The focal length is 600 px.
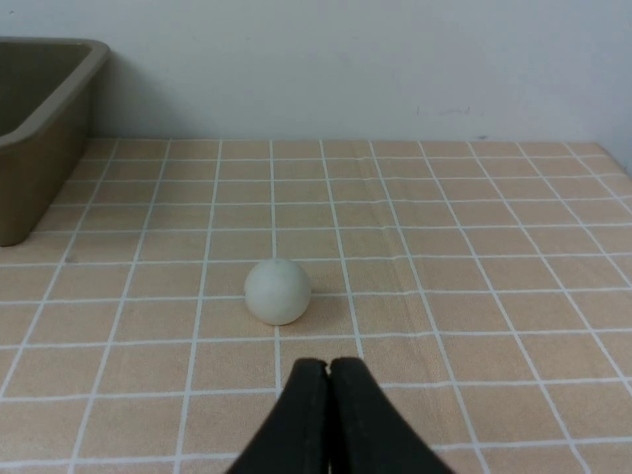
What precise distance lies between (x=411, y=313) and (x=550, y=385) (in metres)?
0.09

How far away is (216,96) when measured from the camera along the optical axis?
0.56 m

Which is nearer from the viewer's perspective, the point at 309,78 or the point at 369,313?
the point at 369,313

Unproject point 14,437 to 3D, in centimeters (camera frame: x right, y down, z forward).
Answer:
(-14.4, 9.6, 28.3)

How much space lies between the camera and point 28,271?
0.39 meters

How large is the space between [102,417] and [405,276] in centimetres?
20.6

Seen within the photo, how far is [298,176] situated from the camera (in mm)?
522

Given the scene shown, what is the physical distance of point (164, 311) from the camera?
36.4 centimetres

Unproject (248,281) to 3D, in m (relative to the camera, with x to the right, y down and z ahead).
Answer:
(-0.040, 0.026, 0.350)

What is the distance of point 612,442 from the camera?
0.29m

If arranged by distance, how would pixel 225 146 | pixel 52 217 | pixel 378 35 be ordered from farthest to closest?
pixel 225 146 > pixel 378 35 > pixel 52 217

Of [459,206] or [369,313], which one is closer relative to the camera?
[369,313]

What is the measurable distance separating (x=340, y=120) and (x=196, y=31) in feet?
0.50

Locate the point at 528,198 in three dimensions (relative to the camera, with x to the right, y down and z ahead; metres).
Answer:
(0.174, -0.032, 0.495)

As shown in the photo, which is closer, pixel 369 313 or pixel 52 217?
pixel 369 313

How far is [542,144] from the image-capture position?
23.17 inches

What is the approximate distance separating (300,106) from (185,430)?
0.35 meters

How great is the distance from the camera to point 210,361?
328mm

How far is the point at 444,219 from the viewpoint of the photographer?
1.523ft

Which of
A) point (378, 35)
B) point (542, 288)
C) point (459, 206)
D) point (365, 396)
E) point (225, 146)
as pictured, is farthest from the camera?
point (225, 146)

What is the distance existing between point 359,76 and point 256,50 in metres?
0.10

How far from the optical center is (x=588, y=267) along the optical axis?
0.41 metres

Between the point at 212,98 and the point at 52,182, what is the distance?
172 millimetres
